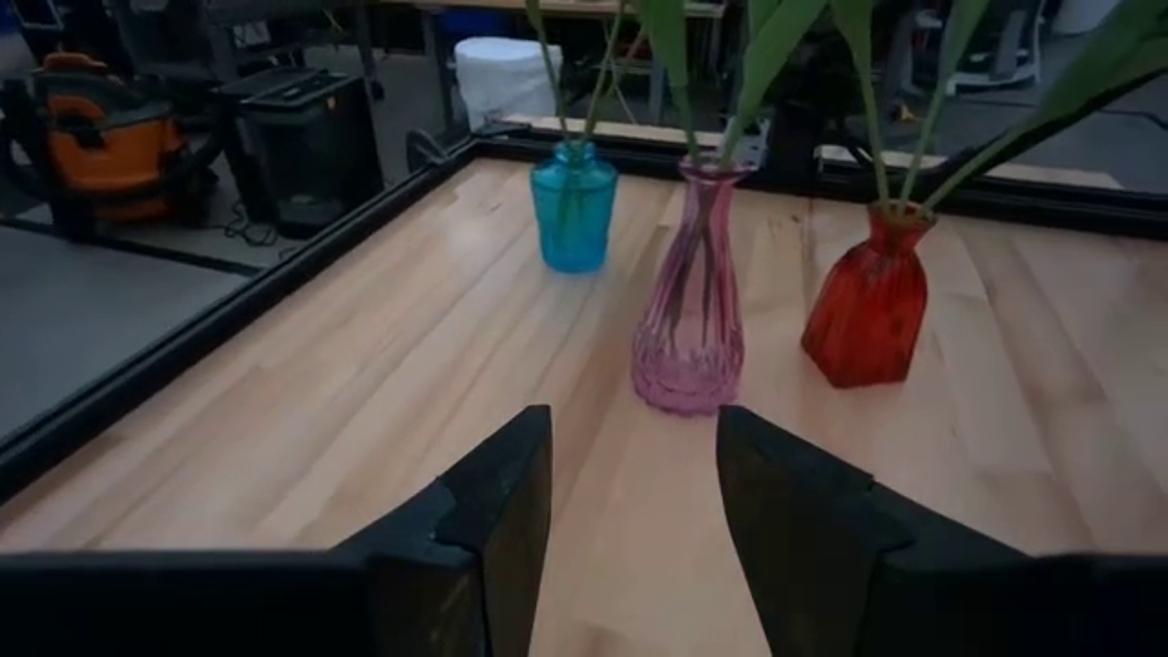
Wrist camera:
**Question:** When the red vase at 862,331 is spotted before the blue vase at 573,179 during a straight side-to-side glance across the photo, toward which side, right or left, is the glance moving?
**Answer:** left

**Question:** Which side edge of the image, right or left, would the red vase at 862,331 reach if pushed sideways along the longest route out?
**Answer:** left

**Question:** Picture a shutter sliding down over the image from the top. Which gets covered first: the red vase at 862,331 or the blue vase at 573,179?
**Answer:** the blue vase

